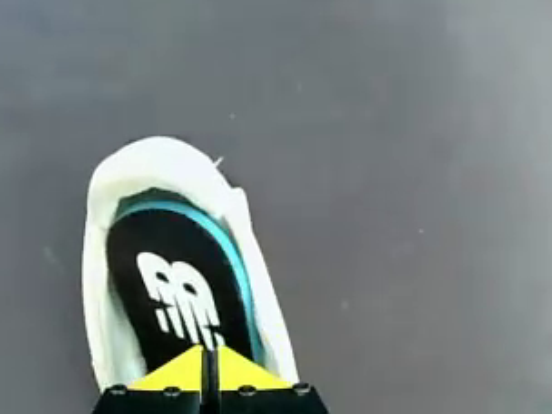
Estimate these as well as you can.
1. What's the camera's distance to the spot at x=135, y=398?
7.7cm
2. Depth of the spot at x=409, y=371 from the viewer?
25.1cm
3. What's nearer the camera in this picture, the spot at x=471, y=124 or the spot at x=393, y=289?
The spot at x=393, y=289
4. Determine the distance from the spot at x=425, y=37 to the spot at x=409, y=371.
27.6cm
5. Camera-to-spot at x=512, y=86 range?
32.6cm
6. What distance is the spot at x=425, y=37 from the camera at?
30.6cm
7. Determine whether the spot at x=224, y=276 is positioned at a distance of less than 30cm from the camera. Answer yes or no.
Yes
